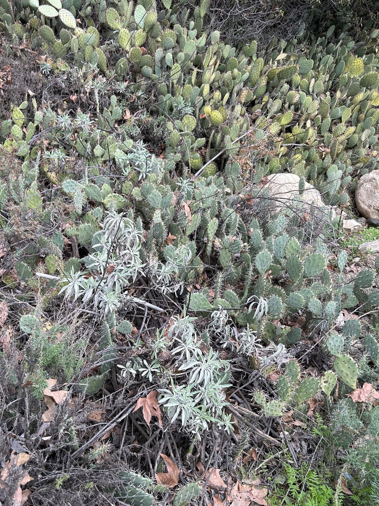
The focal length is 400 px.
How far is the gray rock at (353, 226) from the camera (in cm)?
489.1
